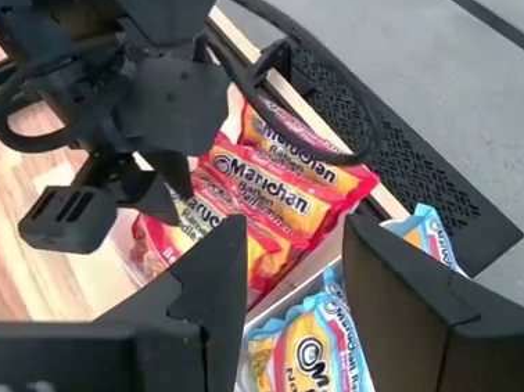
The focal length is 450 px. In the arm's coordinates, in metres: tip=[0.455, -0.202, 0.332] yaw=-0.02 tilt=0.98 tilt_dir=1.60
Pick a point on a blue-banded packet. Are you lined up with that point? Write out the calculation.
Blue-banded packet: pixel (301, 367)
Going straight down, the gripper lands at: (295, 380)
Offset right in the picture ≈ 0.004 m
Offset up in the picture ≈ 0.006 m
Picture right, in the arm's axes = (cos(yaw), sin(yaw)) = (cos(-0.02), sin(-0.02)) = (1.000, -0.020)
Picture up, in the arm's axes = (-sin(yaw), cos(yaw)) = (0.020, 1.000)
Move = offset right * picture right + offset up * picture up = 0.004 * (1.000, -0.020) + 0.006 * (0.020, 1.000) = (0.004, 0.006) m
New position = tip + move = (0.455, -0.202) + (0.004, 0.006) = (0.459, -0.196) m
Length of the move = sqrt(0.004^2 + 0.006^2) = 0.007 m
Lined up (within 0.02 m)? 0.007 < 0.02, so yes
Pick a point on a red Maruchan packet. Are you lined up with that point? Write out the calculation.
Red Maruchan packet: pixel (298, 204)
Going straight down, the gripper lands at: (295, 380)
Offset right in the picture ≈ 0.009 m
Offset up in the picture ≈ 0.139 m
Picture right, in the arm's axes = (cos(yaw), sin(yaw)) = (cos(-0.02), sin(-0.02)) = (1.000, -0.020)
Picture up, in the arm's axes = (-sin(yaw), cos(yaw)) = (0.020, 1.000)
Move = offset right * picture right + offset up * picture up = 0.009 * (1.000, -0.020) + 0.139 * (0.020, 1.000) = (0.012, 0.139) m
New position = tip + move = (0.455, -0.202) + (0.012, 0.139) = (0.467, -0.063) m
Length of the move = sqrt(0.012^2 + 0.139^2) = 0.140 m
Lined up (within 0.02 m)? 0.140 >= 0.02, so no
